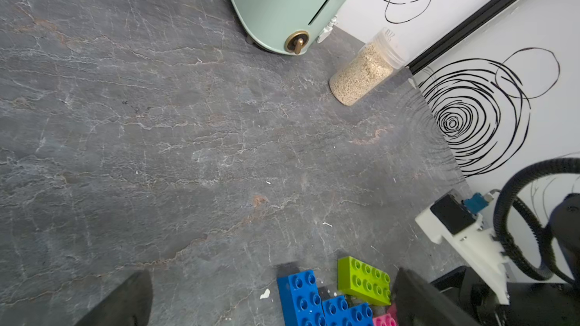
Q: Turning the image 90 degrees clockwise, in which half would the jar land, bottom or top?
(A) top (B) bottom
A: B
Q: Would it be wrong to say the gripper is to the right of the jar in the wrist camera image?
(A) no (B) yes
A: B
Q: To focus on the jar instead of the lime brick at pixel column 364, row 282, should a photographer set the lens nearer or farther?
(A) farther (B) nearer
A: A
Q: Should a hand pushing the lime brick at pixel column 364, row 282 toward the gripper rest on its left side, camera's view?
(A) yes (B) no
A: B
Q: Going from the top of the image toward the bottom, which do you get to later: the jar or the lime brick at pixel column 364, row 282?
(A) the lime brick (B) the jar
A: A
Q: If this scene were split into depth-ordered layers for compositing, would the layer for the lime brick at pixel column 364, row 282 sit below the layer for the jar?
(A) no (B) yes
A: A
